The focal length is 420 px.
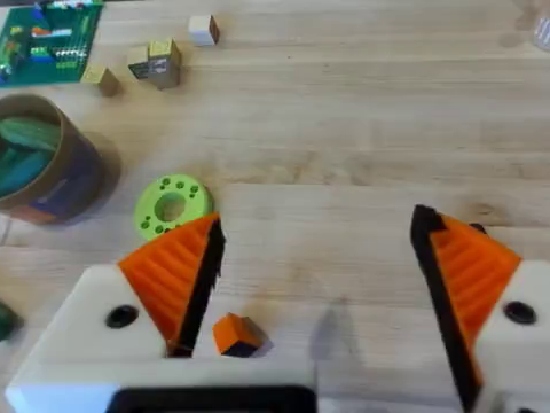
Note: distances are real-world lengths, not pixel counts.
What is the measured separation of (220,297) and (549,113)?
0.452 metres

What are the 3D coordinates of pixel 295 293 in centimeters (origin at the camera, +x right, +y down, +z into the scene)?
(2.2, 9.5, 46.1)

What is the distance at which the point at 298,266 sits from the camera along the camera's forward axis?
472mm

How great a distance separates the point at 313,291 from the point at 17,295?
0.353 m

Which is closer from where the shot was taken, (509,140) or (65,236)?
(509,140)

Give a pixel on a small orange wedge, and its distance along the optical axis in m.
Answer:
[237,336], 0.390 m

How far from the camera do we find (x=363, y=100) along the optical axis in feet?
1.785

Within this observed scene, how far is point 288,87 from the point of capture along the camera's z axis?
1.887 feet

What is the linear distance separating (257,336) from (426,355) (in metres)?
0.174

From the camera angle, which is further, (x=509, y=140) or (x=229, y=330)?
(x=509, y=140)

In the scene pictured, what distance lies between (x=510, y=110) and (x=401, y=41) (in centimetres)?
17.6

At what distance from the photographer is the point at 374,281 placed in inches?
17.68

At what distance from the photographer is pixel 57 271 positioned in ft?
1.731

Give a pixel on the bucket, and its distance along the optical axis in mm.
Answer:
(22, 155), 520 mm

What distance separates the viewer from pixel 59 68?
665mm

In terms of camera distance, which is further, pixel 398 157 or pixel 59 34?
pixel 59 34

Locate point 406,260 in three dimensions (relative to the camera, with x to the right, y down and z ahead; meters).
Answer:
(0.144, 0.060, 0.451)

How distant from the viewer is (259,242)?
19.39 inches

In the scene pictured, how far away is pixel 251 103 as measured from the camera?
0.575 meters
